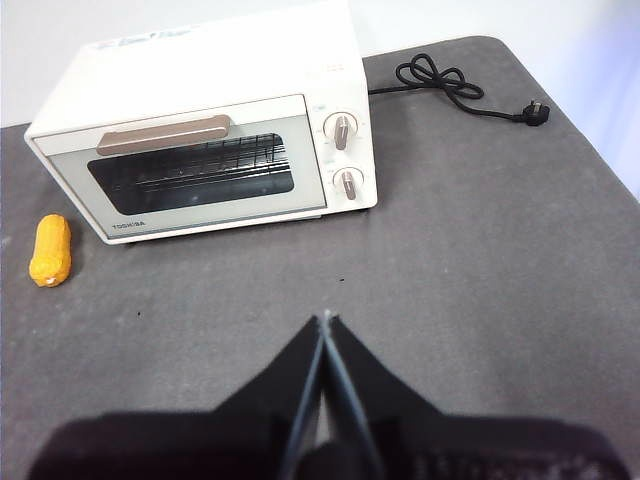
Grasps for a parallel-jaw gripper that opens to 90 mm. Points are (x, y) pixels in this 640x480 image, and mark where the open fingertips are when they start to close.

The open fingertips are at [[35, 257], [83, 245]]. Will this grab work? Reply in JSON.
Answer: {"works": true}

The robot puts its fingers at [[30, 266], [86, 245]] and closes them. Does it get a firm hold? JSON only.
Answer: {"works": true}

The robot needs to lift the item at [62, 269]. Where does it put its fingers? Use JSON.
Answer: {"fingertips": [[34, 286], [78, 261]]}

